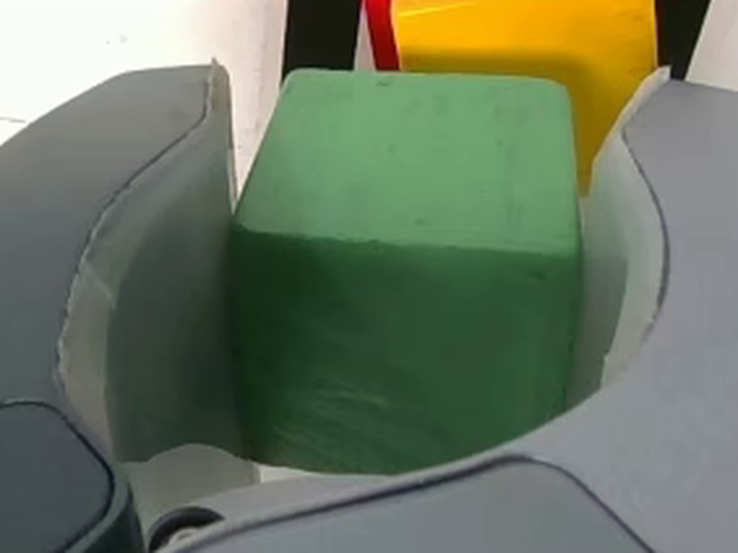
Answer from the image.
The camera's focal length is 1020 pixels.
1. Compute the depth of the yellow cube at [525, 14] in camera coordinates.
Roughly 6.4 in from the viewpoint.
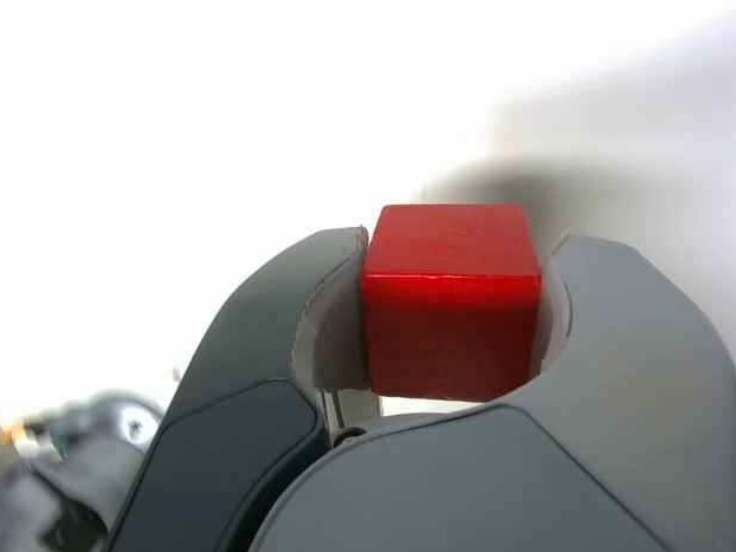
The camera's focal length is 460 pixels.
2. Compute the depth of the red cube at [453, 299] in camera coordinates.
Roughly 4.1 in from the viewpoint.
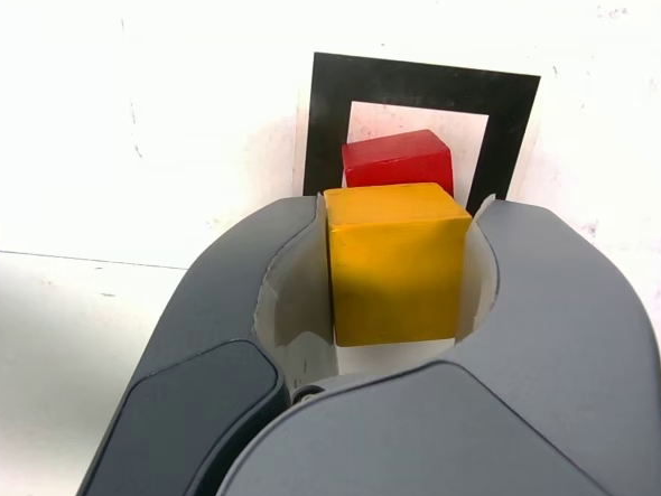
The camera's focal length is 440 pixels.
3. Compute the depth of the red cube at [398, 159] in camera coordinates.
Roughly 6.4 in from the viewpoint.
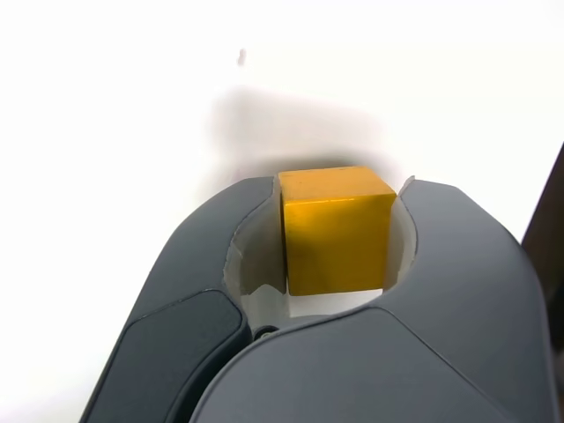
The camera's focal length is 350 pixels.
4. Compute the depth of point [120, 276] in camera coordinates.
Roughly 8.3 in from the viewpoint.
